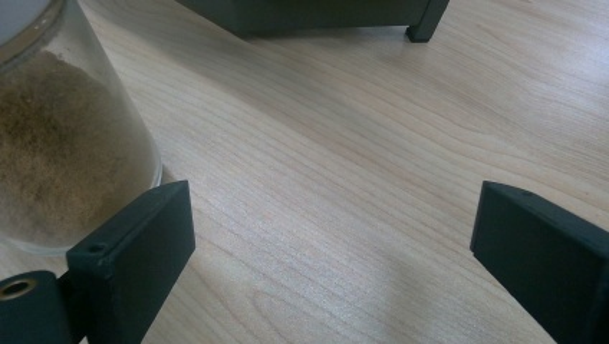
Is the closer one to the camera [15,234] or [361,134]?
[15,234]

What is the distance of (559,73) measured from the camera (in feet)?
0.466

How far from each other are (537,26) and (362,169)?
5.48 inches

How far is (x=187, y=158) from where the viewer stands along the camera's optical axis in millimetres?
103

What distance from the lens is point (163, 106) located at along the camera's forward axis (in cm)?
11.4

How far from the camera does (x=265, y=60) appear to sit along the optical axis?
0.432ft

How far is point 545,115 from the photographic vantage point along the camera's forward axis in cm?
12.7

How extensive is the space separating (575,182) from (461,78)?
5.8 cm

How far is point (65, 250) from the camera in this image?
0.074 m

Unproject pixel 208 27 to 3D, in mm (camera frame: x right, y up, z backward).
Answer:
(-43, 65, -141)

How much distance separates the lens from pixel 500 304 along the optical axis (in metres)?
0.085

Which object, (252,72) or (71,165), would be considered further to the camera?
(252,72)

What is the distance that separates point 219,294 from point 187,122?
0.201ft

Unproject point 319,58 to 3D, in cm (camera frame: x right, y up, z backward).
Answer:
(0.7, 4.9, -13.5)

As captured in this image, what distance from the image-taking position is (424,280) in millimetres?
87

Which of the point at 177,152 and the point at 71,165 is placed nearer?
the point at 71,165

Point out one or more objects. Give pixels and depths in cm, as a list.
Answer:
- table (359, 144): 11.2 cm

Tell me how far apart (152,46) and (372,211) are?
0.371 ft
